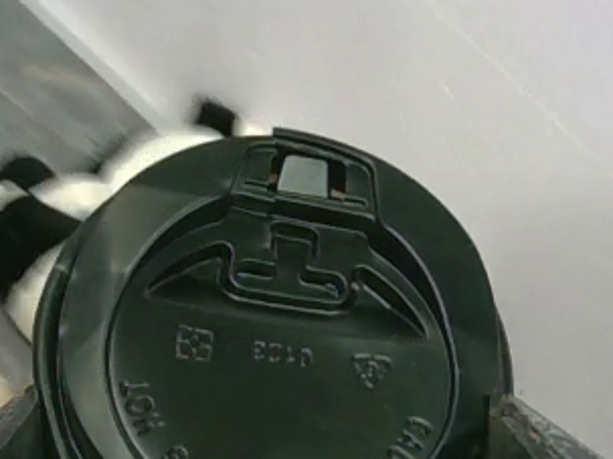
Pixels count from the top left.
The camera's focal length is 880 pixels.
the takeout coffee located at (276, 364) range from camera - 0.144 m
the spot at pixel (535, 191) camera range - 0.644 m
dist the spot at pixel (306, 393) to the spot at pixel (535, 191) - 0.532 m
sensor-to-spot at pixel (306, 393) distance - 0.141 m
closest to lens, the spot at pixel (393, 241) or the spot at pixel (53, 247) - the spot at pixel (393, 241)
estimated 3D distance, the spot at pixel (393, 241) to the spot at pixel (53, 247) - 0.453 m
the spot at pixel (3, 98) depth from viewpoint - 0.703 m
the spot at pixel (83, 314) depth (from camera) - 0.141 m
